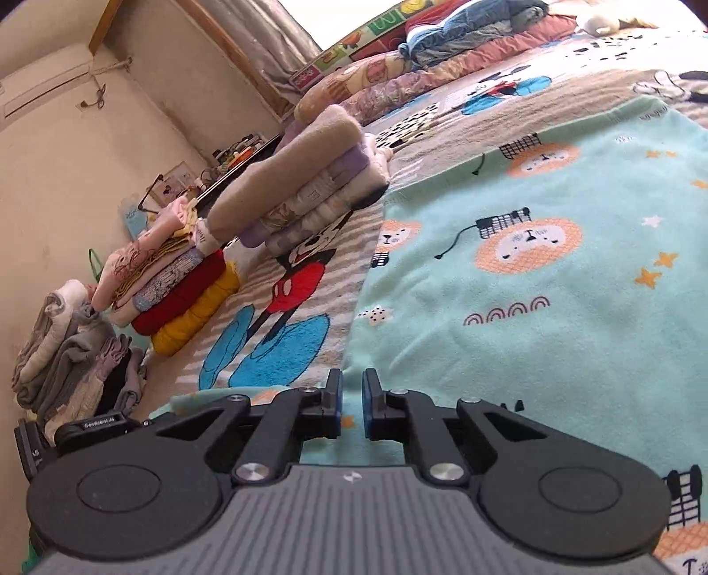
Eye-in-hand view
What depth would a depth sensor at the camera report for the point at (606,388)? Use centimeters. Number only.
9.0
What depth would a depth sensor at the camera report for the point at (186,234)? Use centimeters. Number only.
44.6
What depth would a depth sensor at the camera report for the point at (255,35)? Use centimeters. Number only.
126.8
